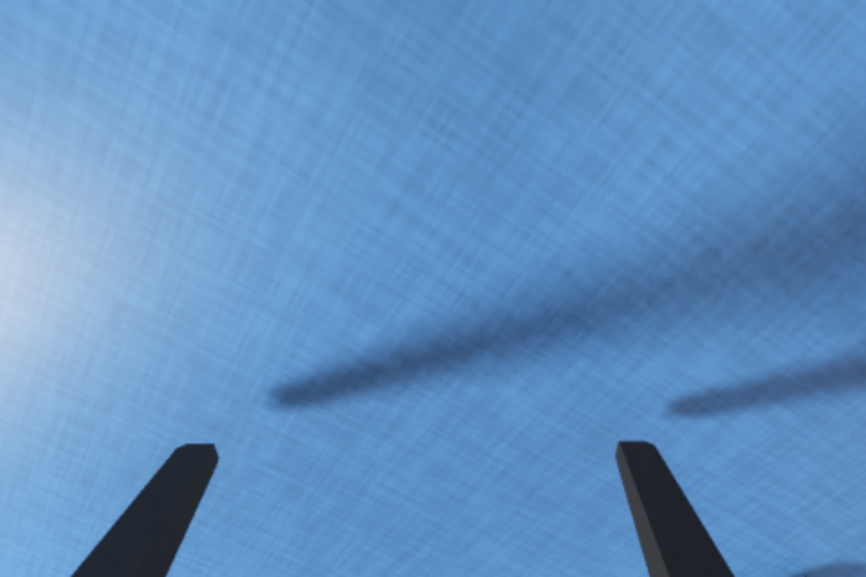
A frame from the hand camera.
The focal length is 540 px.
To line the hand up with the surface at <58, 556>, how far left or right, and how far up or down?
A) 95 millimeters to the right, then 48 millimeters down
B) 95 millimeters to the right, then 48 millimeters up
C) 95 millimeters to the left, then 48 millimeters down
D) 95 millimeters to the left, then 48 millimeters up
C

What's the along-axis gap between the gripper tips and the surface at <58, 556>?
9 millimeters

